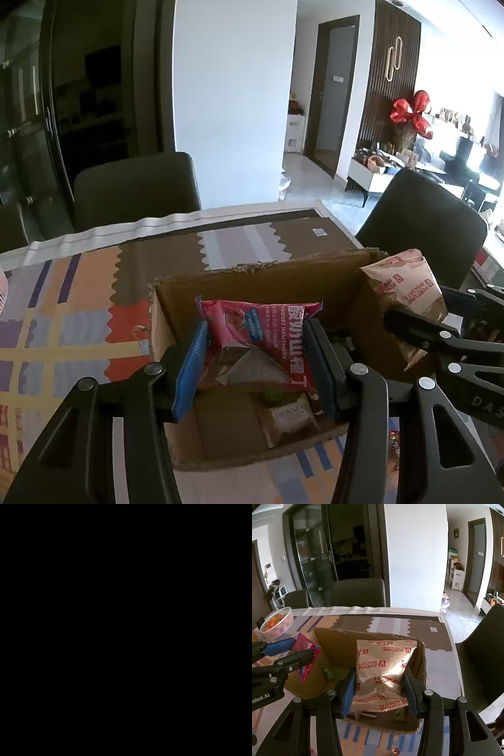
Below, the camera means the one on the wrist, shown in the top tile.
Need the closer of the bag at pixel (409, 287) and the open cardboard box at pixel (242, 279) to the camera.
bag
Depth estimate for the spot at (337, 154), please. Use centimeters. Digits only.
248
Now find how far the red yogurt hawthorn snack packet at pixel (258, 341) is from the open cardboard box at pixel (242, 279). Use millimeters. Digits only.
97
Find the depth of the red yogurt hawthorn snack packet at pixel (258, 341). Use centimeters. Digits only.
11
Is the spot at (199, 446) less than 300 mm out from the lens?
Yes.
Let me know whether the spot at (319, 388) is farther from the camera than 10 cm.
No.
